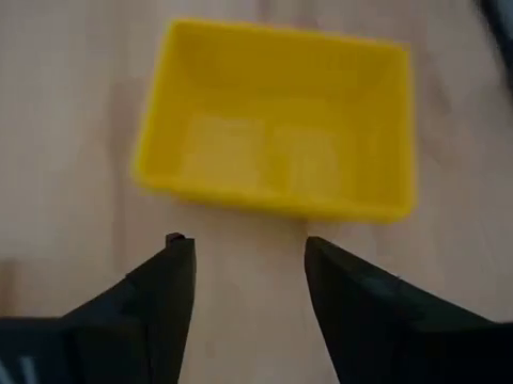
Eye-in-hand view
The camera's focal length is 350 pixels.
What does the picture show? A blurry view of an empty-looking yellow container on a pale wooden surface, with dark gripper fingers in the foreground.
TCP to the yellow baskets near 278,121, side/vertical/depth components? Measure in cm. right 3.2 centimetres, then up 1.7 centimetres, then forward 18.3 centimetres
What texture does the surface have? Wood grain
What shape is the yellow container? Rectangular with rounded corners
